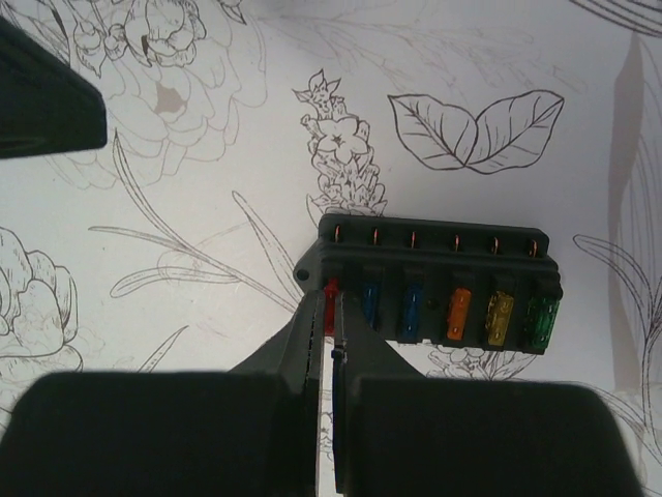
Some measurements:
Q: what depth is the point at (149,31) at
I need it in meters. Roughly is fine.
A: 0.16 meters
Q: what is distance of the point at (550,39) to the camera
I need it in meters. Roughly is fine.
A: 0.15 meters
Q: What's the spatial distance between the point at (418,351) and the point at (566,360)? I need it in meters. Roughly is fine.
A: 0.07 meters
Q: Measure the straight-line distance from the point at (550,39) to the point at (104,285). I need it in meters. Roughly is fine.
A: 0.22 meters
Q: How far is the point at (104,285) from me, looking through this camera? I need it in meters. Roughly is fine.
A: 0.20 meters
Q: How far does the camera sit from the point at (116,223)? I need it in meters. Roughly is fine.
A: 0.19 meters
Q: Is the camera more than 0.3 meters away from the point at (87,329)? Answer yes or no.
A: no
